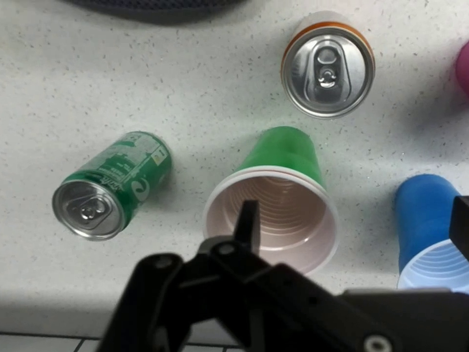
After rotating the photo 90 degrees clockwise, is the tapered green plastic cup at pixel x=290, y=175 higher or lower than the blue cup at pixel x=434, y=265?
higher
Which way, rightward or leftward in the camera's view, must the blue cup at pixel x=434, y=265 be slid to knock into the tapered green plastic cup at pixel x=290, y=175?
leftward
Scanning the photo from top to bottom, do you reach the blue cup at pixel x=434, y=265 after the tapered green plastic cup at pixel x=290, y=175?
yes
